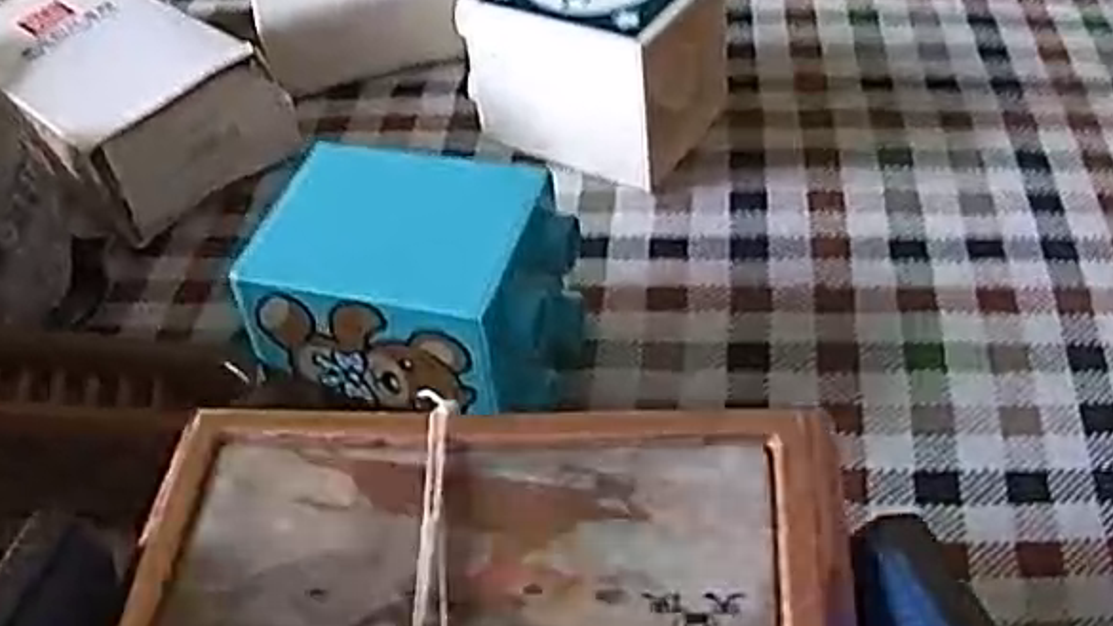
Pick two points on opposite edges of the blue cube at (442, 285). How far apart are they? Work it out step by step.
Real size ≈ 5.0 cm
Endpoints: (235, 261), (579, 302)
Size in pixels = sqrt((579 - 235)^2 + (302 - 261)^2) = 346 px
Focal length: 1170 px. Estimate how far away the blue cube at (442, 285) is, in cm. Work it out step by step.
Distance = focal length * real size / size in pixels = 1170 * 5.0 / 346 = 16.9 cm
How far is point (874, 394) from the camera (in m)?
0.165
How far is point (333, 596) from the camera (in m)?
0.107
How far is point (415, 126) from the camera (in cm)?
23.3
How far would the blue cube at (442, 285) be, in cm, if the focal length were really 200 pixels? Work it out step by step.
Distance = focal length * real size / size in pixels = 200 * 5.0 / 346 = 2.9 cm
